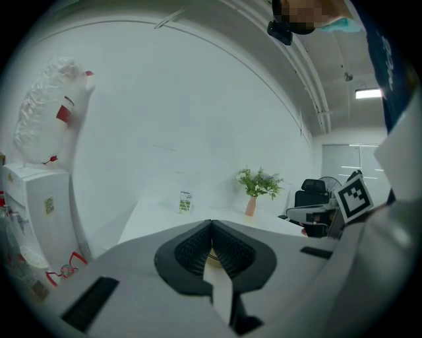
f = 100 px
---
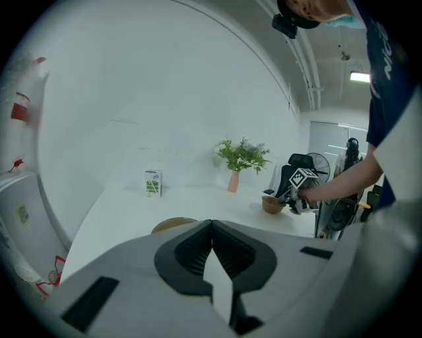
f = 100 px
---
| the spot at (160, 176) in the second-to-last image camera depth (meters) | 0.486 |
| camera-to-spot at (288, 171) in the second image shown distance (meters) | 1.248 |
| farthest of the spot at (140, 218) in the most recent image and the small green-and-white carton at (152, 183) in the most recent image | small green-and-white carton at (152, 183) in the most recent image |
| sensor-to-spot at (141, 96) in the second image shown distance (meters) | 0.329 |
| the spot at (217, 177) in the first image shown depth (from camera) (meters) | 0.644 |
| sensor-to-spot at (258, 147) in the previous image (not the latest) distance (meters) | 0.820 |
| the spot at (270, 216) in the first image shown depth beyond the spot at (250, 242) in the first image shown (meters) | 0.587 |
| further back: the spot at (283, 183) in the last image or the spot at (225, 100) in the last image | spot at (283, 183) in the last image |
